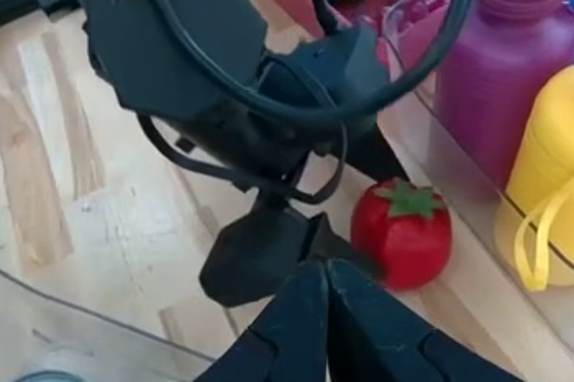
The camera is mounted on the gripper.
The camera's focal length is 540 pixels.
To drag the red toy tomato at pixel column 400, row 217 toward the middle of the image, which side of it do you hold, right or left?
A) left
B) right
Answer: A)
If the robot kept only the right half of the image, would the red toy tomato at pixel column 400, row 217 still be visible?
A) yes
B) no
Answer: A)
